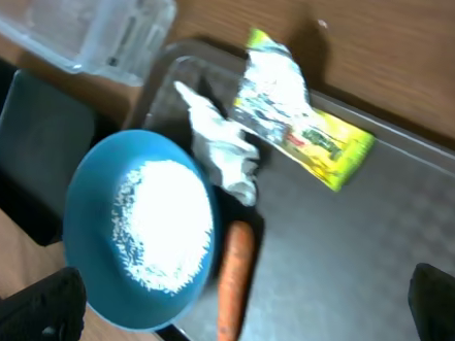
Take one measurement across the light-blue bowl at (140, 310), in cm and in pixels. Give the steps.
True size ≈ 19.9 cm
Edges: (126, 329), (154, 133)
Size in the image = √((154 − 126)² + (329 − 133)²) = 198 px
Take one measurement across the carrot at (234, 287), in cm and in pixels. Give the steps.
True size ≈ 2.4 cm
Edges: (219, 285), (245, 289)
Size in the image = √((245 − 219)² + (289 − 285)²) = 26 px
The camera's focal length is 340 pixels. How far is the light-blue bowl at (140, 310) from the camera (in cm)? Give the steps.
Distance = focal length × true size / size in the image = 340 × 19.9 / 198 = 34.2 cm
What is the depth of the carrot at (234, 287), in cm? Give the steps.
Distance = focal length × true size / size in the image = 340 × 2.4 / 26 = 31.4 cm
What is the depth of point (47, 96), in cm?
47.8
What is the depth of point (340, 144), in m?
0.29
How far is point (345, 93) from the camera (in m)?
0.30
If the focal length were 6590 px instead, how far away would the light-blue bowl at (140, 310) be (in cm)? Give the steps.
Distance = focal length × true size / size in the image = 6590 × 19.9 / 198 = 662.3 cm
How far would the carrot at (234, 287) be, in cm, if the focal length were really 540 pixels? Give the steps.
Distance = focal length × true size / size in the image = 540 × 2.4 / 26 = 49.8 cm
